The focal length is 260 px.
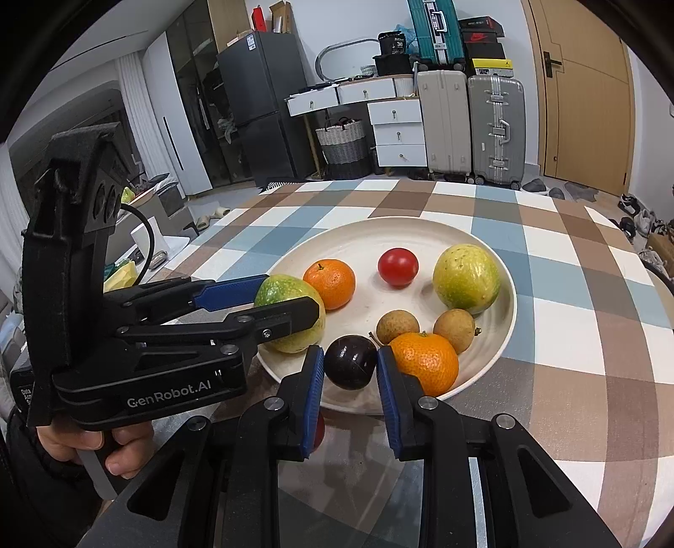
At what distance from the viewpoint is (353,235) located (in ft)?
0.85

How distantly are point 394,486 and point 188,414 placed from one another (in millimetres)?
155

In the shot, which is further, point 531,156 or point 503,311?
point 531,156

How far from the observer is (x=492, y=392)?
0.13 m

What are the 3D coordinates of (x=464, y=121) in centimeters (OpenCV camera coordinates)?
(74.4, -109.1, 127.6)

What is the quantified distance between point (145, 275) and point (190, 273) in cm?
44.2

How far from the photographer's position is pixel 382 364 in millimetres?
101

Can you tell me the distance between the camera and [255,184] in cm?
262.3

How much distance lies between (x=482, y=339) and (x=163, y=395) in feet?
0.57

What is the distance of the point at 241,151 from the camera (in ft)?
7.64

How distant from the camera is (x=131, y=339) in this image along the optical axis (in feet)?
0.27

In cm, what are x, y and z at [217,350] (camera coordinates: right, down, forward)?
(-4.7, 2.1, 8.2)

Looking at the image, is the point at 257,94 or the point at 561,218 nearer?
the point at 561,218

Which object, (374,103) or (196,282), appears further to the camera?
(374,103)

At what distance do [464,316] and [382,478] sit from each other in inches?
4.01

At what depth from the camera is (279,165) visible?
2137 mm

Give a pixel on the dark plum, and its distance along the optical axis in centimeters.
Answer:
(351, 367), 10.9 centimeters

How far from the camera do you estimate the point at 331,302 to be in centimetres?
18.8
